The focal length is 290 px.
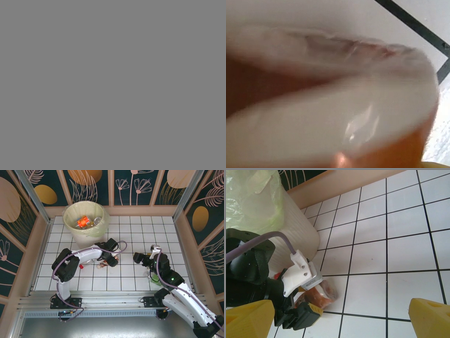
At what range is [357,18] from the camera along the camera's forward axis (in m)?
0.11

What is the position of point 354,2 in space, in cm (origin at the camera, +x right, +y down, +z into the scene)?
(0.6, -3.1, 11.0)

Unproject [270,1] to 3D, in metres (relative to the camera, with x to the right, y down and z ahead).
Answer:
(-0.026, -0.031, 0.107)

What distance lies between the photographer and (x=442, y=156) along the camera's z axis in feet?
0.41

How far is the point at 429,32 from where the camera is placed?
0.12m

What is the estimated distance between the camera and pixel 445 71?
118 millimetres

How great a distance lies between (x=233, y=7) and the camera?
0.11m

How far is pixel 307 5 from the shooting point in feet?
0.35

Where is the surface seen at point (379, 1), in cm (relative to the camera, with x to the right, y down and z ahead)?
(1.5, -3.1, 11.1)

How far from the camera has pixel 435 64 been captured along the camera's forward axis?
117mm

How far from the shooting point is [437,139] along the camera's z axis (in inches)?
4.83

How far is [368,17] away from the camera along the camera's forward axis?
11.1 centimetres
